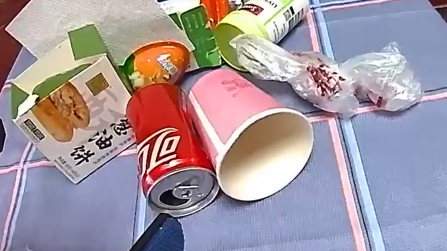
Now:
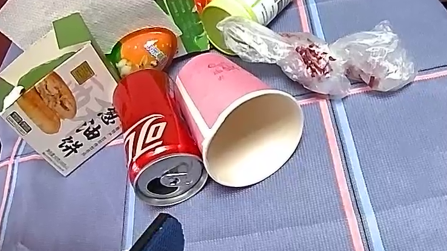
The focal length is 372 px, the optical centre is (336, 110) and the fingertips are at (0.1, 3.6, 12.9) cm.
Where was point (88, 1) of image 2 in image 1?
[103, 13]
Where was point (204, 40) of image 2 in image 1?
[216, 56]
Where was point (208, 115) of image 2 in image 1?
[222, 131]
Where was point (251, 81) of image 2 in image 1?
[264, 99]
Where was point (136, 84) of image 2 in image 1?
[150, 97]
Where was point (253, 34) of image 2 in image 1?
[265, 52]
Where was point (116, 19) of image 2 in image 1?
[130, 32]
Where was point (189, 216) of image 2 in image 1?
[200, 227]
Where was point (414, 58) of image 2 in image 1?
[421, 80]
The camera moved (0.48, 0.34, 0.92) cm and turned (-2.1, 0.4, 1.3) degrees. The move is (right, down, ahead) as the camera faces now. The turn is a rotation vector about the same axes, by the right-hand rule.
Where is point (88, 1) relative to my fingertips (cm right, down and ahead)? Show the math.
Same point in image 1: (103, 13)
Lens distortion: too large to triangulate
Estimated depth ≈ 24.7 cm
Right of the camera ≈ -20.4 cm
Down from the camera ≈ -9.0 cm
From the fingertips = (right, down, depth) - fingertips = (-20.4, -9.0, 24.7) - (0.1, 3.6, 12.9) = (-20.5, -12.6, 11.8) cm
If I closed now, would that point be between the fingertips? no
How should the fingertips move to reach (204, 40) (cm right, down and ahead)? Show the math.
Same point in image 1: (216, 56)
Lens distortion: small
With the camera's turn undone = (216, 56) rotated by (2.1, -0.4, -1.3) degrees = (211, 45)
Parallax in x = 211 - 204 = 7 px, too small to triangulate
Estimated depth ≈ 33.0 cm
Right of the camera ≈ -12.4 cm
Down from the camera ≈ -6.5 cm
From the fingertips = (right, down, depth) - fingertips = (-12.4, -6.5, 33.0) - (0.1, 3.6, 12.9) = (-12.5, -10.1, 20.1) cm
If I closed now, would that point be between the fingertips? no
